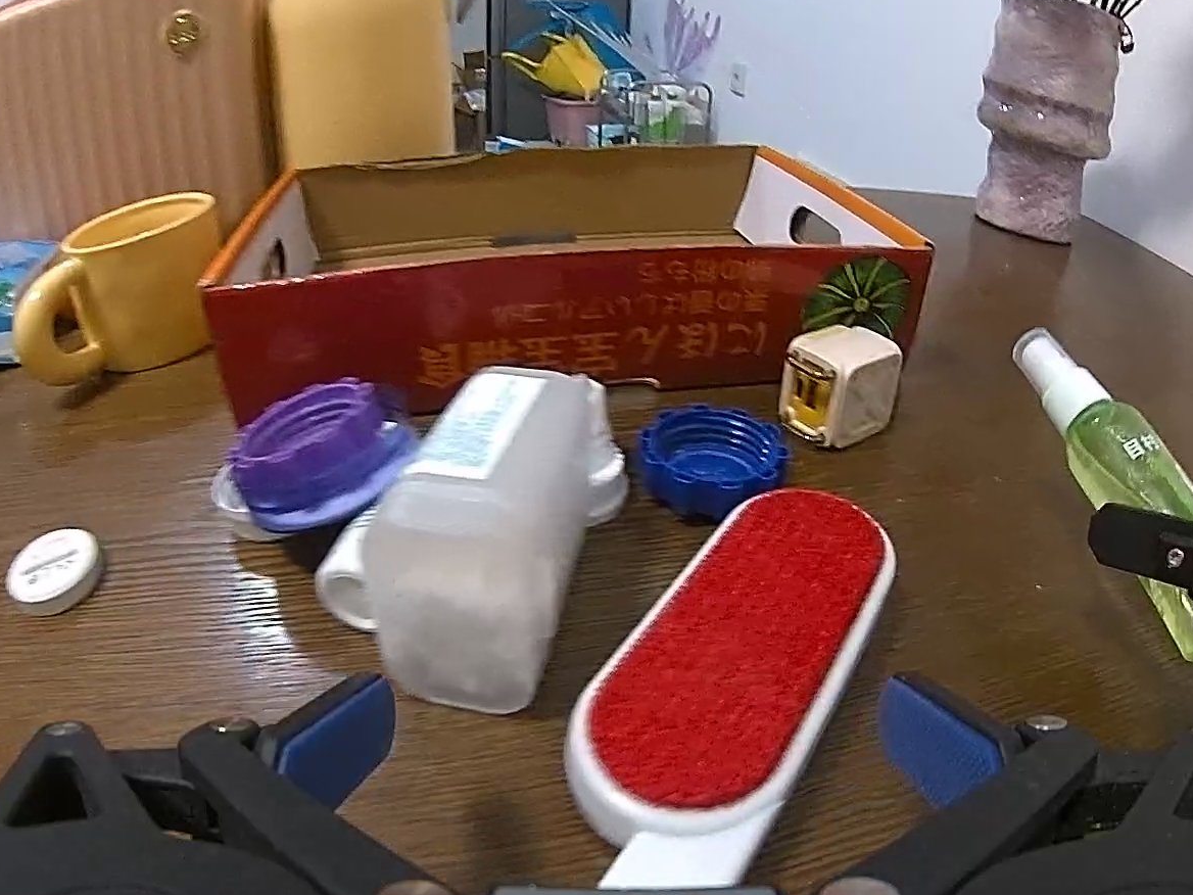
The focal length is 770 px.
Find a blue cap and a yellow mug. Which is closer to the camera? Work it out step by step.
Blue cap: pixel (702, 461), depth ≈ 27.9 cm
Yellow mug: pixel (129, 272), depth ≈ 32.1 cm
Compare the depths: 27.9 < 32.1
Closer: blue cap
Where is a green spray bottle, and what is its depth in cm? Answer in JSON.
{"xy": [1122, 461], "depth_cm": 20.3}
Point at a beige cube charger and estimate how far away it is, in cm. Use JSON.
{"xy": [838, 392], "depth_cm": 29.6}
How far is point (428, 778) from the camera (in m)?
0.18
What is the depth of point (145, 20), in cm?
36.2
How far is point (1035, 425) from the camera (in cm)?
34.2
